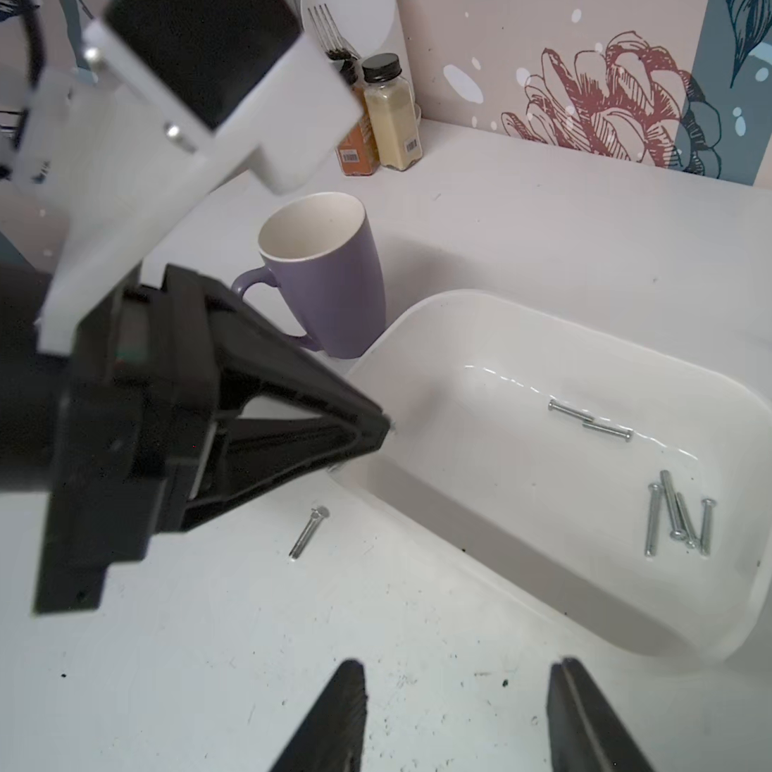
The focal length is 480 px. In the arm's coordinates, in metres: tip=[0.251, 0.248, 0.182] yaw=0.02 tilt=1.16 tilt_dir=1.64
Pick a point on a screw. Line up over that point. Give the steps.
Screw: at (318, 513)
Where the gripper would land: (492, 771)
Gap right in the image ≈ -0.111 m
Gap up in the image ≈ 0.133 m
Image right, in the arm's axes = (cos(yaw), sin(yaw)) = (cos(0.02), sin(0.02)) = (1.000, 0.020)
Image up, in the arm's axes = (-sin(yaw), cos(yaw)) = (-0.020, 1.000)
Move = gap right × image right + gap up × image up = -0.111 × (1.000, 0.020) + 0.133 × (-0.020, 1.000) = (-0.114, 0.131) m
Target = tip + move = (0.251, 0.248) + (-0.114, 0.131) = (0.137, 0.379) m
Distance to move = √((-0.114)² + 0.131²) = 0.174 m
Already lined up (within 0.02 m)? 0.174 ≥ 0.02, so no
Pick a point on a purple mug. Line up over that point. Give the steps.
Purple mug: at (332, 258)
Where the gripper would land: (492, 771)
Gap right in the image ≈ -0.091 m
Gap up in the image ≈ 0.255 m
Image right, in the arm's axes = (cos(yaw), sin(yaw)) = (cos(0.02), sin(0.02)) = (1.000, 0.020)
Image up, in the arm's axes = (-sin(yaw), cos(yaw)) = (-0.020, 1.000)
Move = gap right × image right + gap up × image up = -0.091 × (1.000, 0.020) + 0.255 × (-0.020, 1.000) = (-0.096, 0.253) m
Target = tip + move = (0.251, 0.248) + (-0.096, 0.253) = (0.155, 0.501) m
Distance to move = √((-0.096)² + 0.253²) = 0.271 m
Already lined up (within 0.02 m)? 0.271 ≥ 0.02, so no
